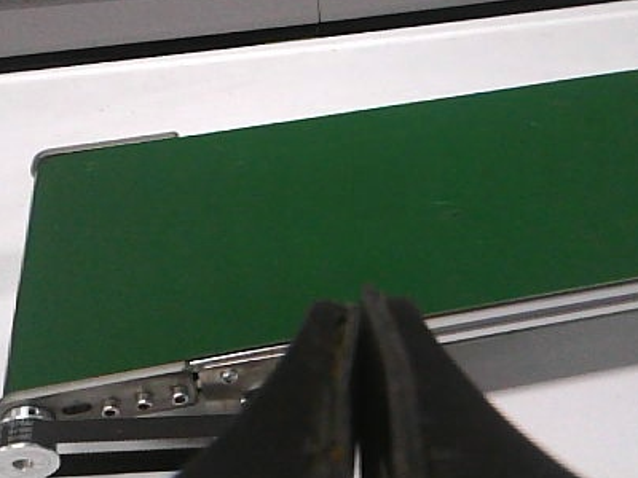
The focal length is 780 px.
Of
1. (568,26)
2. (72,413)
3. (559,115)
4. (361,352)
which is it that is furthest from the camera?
(568,26)

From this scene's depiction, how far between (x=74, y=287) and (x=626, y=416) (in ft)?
0.892

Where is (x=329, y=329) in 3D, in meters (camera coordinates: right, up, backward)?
(0.001, -0.012, -0.109)

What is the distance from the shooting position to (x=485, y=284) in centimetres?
36.1

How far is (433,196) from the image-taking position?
0.401m

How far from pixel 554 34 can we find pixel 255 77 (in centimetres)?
23.8

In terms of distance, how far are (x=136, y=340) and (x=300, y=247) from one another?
8.7cm

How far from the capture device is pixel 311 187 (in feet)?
1.349

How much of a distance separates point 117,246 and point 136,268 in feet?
0.062

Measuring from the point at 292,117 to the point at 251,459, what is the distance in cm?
49.1

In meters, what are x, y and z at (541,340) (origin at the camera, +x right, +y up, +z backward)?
(0.116, -0.053, -0.411)

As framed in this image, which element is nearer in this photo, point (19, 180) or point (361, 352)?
point (361, 352)

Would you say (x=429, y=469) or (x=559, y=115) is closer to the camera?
(x=429, y=469)

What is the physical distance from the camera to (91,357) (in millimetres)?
348

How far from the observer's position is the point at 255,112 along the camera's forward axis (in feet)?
1.837

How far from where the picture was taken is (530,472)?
0.241 ft

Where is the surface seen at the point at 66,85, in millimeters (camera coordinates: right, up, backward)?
(-190, 116, -593)

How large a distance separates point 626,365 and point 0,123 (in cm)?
44.3

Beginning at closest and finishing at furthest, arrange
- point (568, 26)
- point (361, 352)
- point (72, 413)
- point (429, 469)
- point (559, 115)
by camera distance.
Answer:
point (429, 469), point (361, 352), point (72, 413), point (559, 115), point (568, 26)

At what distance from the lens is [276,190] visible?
41.1 centimetres

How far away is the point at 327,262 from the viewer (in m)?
0.376

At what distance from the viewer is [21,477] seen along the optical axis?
1.096 ft

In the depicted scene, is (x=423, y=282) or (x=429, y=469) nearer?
(x=429, y=469)
